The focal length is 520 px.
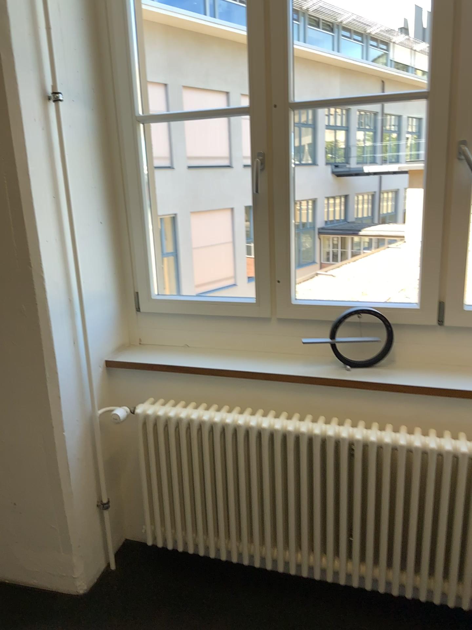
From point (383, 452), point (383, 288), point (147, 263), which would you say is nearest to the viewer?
point (383, 452)

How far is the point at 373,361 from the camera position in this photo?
6.54 ft

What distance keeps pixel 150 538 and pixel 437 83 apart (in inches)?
82.7

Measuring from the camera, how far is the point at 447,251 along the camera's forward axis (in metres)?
1.83

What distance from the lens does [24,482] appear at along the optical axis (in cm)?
203

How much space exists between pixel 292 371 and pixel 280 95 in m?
1.00

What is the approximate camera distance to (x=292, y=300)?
207 cm

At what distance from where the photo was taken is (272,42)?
6.04 ft

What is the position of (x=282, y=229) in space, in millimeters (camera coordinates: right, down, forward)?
(182, -302, 2002)

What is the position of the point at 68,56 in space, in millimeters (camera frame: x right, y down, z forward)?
(-597, -902, 1882)

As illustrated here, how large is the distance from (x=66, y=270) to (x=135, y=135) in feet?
2.05

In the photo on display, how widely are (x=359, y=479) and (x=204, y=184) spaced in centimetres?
361

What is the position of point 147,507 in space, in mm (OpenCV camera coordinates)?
(-373, 847, 2234)

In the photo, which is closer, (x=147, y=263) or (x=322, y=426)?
(x=322, y=426)

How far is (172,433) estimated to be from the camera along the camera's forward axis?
201cm

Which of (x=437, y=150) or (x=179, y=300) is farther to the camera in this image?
(x=179, y=300)

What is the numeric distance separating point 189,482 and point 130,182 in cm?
122

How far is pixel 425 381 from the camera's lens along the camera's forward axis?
1.78 meters

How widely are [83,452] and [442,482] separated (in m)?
1.34

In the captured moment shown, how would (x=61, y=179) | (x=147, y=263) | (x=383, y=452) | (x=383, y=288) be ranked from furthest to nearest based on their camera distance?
1. (x=147, y=263)
2. (x=383, y=288)
3. (x=61, y=179)
4. (x=383, y=452)

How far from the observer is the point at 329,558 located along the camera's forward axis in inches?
79.1

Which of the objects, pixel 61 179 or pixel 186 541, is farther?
pixel 186 541

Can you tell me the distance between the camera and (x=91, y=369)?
2135 millimetres
